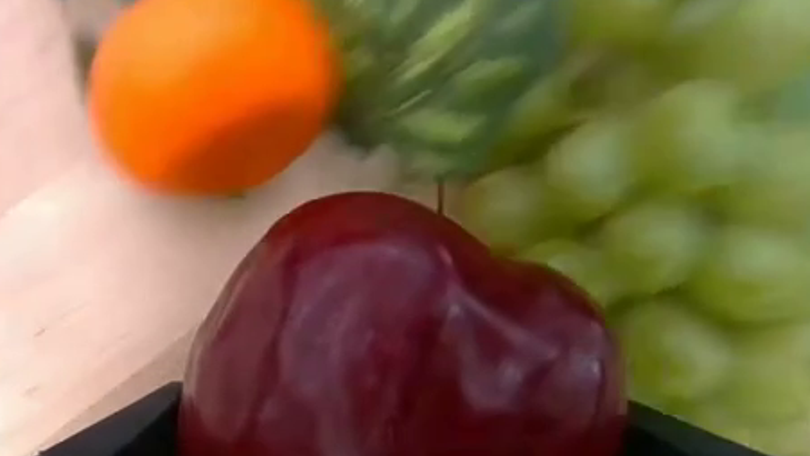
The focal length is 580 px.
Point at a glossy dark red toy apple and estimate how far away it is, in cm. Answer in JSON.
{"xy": [399, 415], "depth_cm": 7.1}
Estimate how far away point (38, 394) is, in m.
0.133
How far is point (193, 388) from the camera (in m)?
0.084
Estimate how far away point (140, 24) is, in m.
0.094
